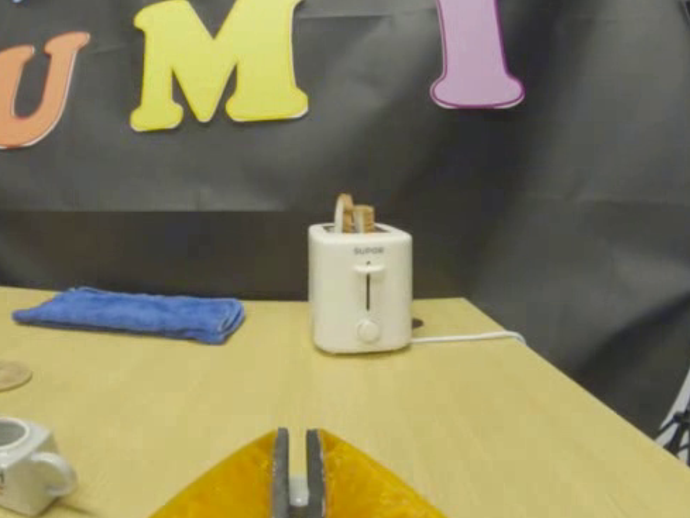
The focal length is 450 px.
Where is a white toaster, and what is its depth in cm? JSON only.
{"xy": [360, 263], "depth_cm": 52.1}
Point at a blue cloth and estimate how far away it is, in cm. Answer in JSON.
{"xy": [203, 319], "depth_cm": 62.5}
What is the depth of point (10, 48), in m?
0.859
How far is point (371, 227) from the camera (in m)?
0.608
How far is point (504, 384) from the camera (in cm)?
40.9
